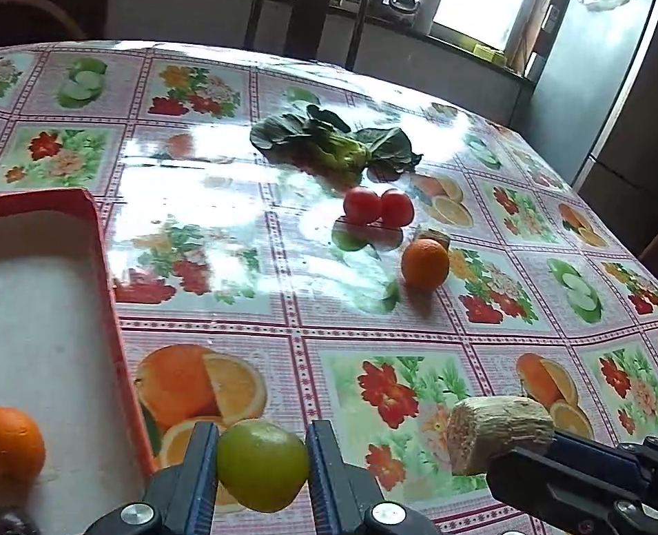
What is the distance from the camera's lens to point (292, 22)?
1.307m

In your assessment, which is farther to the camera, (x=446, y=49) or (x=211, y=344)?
(x=446, y=49)

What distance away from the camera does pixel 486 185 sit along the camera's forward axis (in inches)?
19.27

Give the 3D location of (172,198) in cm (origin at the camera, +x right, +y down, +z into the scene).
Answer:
(-11.7, -5.5, 30.5)

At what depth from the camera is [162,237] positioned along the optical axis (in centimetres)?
26.9

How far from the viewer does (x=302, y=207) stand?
0.343m

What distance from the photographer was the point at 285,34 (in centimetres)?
136.3

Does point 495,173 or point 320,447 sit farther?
point 495,173

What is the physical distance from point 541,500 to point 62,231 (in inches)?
11.22

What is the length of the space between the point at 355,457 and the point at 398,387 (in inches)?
2.20

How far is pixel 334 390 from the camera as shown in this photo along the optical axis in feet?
0.718

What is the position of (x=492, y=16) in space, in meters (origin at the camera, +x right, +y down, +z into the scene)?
(0.776, -1.145, 1.581)

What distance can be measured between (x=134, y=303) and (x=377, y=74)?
158.1cm

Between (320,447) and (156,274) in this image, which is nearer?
(320,447)

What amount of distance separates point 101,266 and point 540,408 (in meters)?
0.213

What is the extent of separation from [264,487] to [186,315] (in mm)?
144

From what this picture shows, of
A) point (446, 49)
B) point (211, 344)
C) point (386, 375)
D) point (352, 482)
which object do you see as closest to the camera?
point (352, 482)

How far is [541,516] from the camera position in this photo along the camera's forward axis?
0.103 m

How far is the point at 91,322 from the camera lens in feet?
0.644

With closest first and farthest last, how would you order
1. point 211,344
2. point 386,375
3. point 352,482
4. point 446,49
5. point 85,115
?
point 352,482, point 211,344, point 386,375, point 85,115, point 446,49

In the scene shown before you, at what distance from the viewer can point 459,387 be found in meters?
0.249

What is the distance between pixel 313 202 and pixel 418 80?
149.9 cm

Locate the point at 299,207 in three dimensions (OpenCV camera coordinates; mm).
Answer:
(-23, -49, 344)
